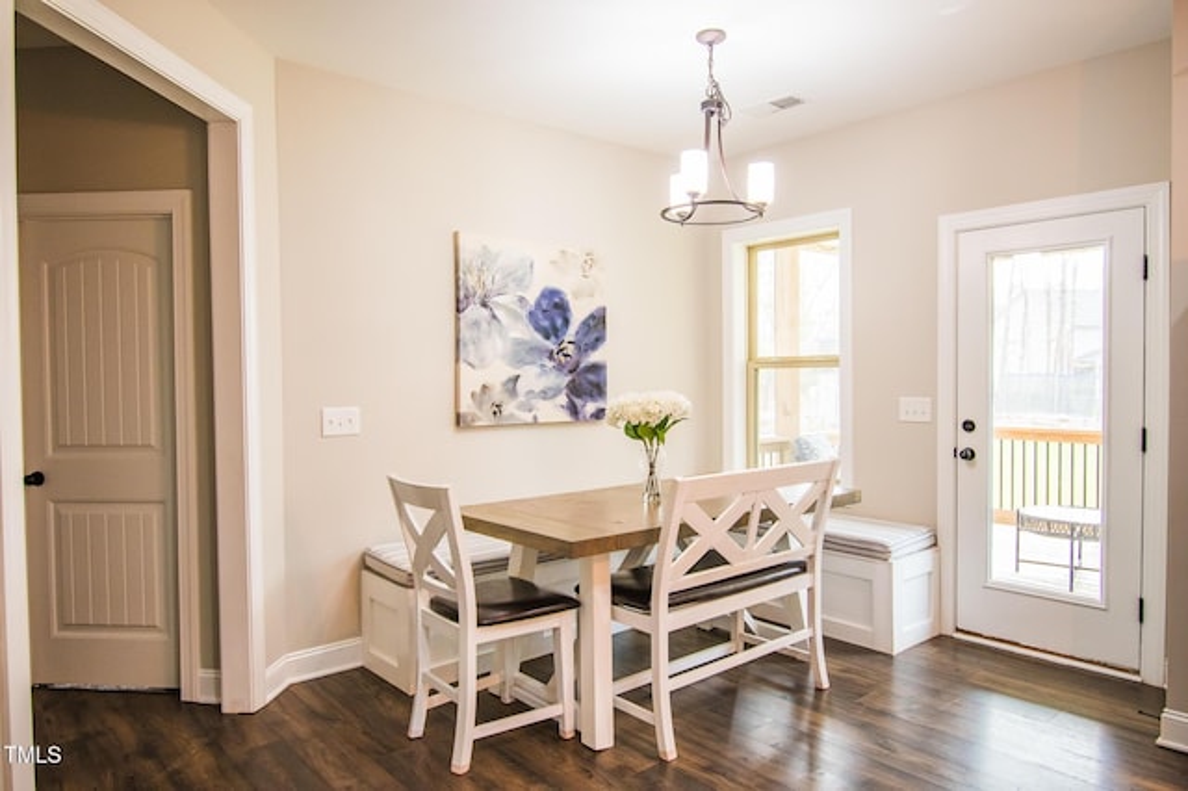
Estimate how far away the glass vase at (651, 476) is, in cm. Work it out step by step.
Edge pixels: (652, 442), (652, 503)
Physical size ~ 24.4 cm
Size in the image = 503 - 442 = 61 px
Focal length ~ 760 px
Distance = focal length * physical size / size in the image = 760 * 24.4 / 61 = 304.0 cm
